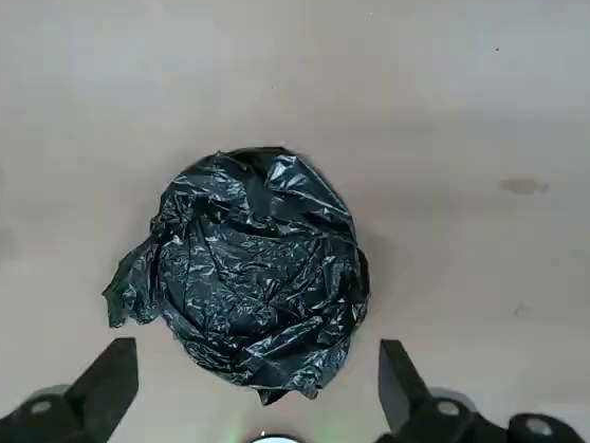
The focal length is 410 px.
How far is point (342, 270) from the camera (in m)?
0.598
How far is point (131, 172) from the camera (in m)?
0.586
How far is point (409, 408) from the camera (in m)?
0.106
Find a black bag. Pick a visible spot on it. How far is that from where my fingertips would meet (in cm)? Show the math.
Where the fingertips would meet: at (260, 346), depth ≈ 15.6 cm
Black bag: at (251, 264), depth ≈ 62.1 cm
Forward = object depth − fingertip depth = 62.1 − 15.6 = 46.5 cm
Right of the fingertips ≈ -3.8 cm
Down from the fingertips ≈ 2.8 cm
Distance = √(forward² + right² + down²) = √(46.5² + (-3.8)² + 2.8²) = 46.7 cm
